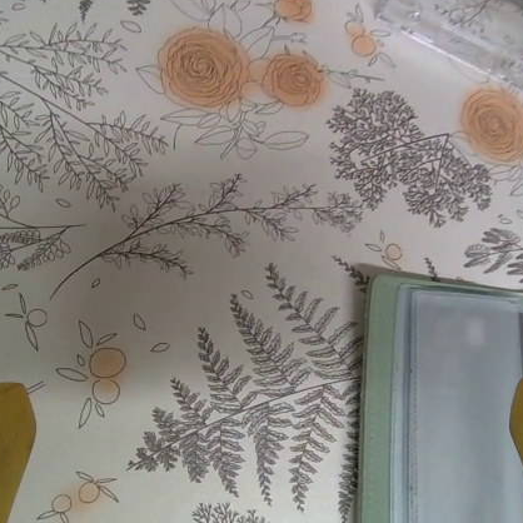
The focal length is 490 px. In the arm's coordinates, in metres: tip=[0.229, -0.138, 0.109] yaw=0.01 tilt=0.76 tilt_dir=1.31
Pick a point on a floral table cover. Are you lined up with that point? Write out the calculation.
Floral table cover: pixel (153, 142)
Spot straight below the gripper: (209, 383)
Gap right in the image ≈ -0.026 m
Gap up in the image ≈ 0.096 m
Image right, in the arm's axes = (cos(yaw), sin(yaw)) = (cos(0.01), sin(0.01)) = (1.000, 0.010)
Image up, in the arm's axes = (-sin(yaw), cos(yaw)) = (-0.010, 1.000)
Move = gap right × image right + gap up × image up = -0.026 × (1.000, 0.010) + 0.096 × (-0.010, 1.000) = (-0.027, 0.096) m
New position = tip + move = (0.229, -0.138) + (-0.027, 0.096) = (0.202, -0.042) m
Length of the move = √((-0.027)² + 0.096²) = 0.100 m
Lined up (within 0.02 m)? 0.100 ≥ 0.02, so no
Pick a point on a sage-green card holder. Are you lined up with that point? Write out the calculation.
Sage-green card holder: pixel (451, 348)
Spot straight below the gripper: (209, 383)
Gap right in the image ≈ 0.095 m
Gap up in the image ≈ 0.012 m
Image right, in the arm's axes = (cos(yaw), sin(yaw)) = (cos(0.01), sin(0.01)) = (1.000, 0.010)
Image up, in the arm's axes = (-sin(yaw), cos(yaw)) = (-0.010, 1.000)
Move = gap right × image right + gap up × image up = 0.095 × (1.000, 0.010) + 0.012 × (-0.010, 1.000) = (0.095, 0.013) m
New position = tip + move = (0.229, -0.138) + (0.095, 0.013) = (0.324, -0.125) m
Length of the move = √(0.095² + 0.013²) = 0.096 m
Lined up (within 0.02 m)? 0.096 ≥ 0.02, so no
